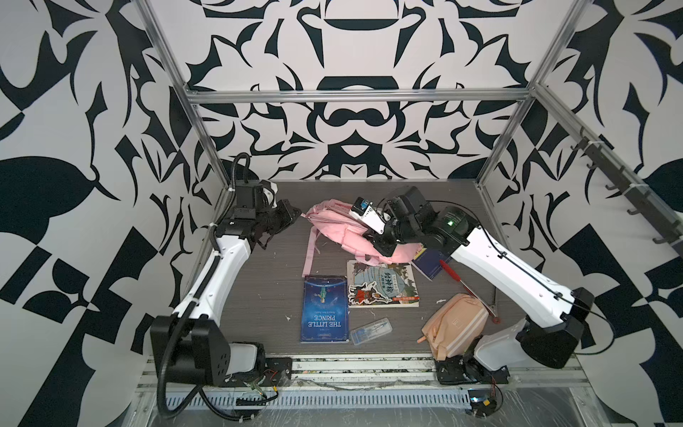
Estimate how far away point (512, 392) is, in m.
0.72
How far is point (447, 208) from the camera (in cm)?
51.0
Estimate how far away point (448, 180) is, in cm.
128.6
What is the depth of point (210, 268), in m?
0.49
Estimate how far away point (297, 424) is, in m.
0.68
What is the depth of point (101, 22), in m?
0.66
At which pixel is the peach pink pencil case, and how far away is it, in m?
(451, 323), 0.829 m
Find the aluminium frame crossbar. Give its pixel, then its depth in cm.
(191, 96), 94.7 cm
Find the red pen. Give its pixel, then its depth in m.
(496, 319), 0.840 m
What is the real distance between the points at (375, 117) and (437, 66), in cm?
27.0
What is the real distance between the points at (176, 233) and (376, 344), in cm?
75.8
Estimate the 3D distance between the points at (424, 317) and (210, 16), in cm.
110.4
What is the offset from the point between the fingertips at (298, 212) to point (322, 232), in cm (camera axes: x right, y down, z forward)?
7.9, 5.3, -8.6
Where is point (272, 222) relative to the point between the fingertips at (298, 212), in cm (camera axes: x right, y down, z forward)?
-4.7, 2.4, -12.9
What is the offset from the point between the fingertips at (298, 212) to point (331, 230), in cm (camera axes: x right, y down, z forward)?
10.4, 4.7, -9.8
